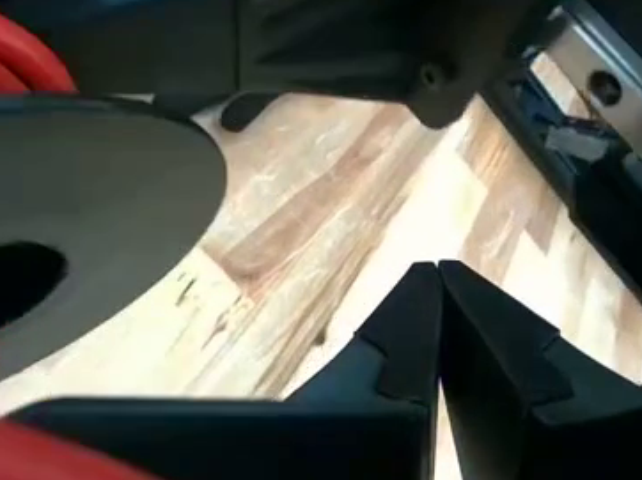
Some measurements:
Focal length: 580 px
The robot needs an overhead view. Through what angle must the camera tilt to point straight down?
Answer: 42 degrees
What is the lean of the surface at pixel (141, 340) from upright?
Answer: 90 degrees
